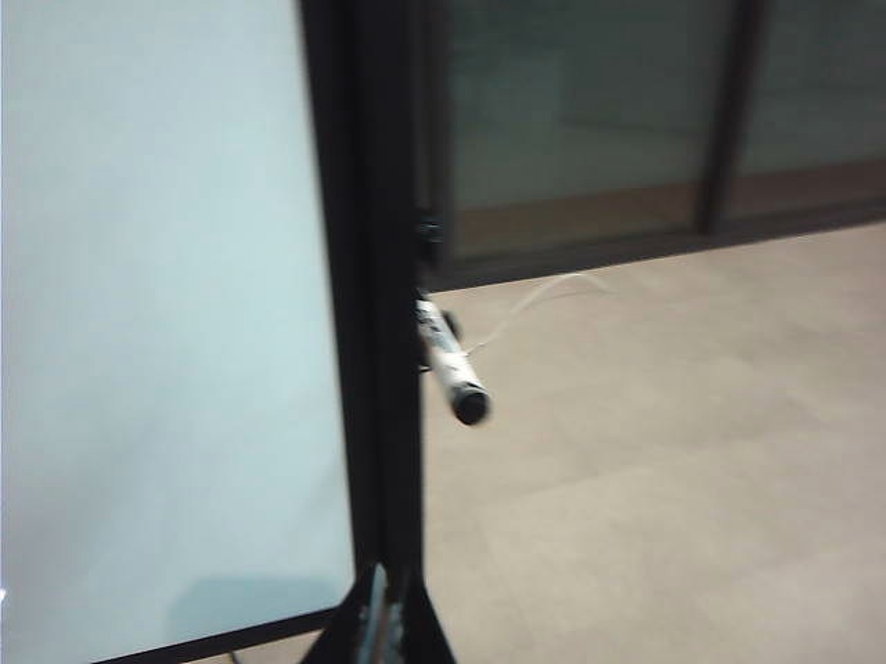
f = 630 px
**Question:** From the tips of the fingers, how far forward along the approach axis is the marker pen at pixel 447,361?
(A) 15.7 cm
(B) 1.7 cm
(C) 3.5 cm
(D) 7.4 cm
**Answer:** A

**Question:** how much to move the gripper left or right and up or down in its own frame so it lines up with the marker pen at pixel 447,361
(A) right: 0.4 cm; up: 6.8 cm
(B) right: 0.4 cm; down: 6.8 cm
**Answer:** B

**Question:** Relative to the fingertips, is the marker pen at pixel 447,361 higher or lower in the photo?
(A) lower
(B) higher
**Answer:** B

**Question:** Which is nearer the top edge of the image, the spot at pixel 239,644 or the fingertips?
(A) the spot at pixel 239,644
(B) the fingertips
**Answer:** B

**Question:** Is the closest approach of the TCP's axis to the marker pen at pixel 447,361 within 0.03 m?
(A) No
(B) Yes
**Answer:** A

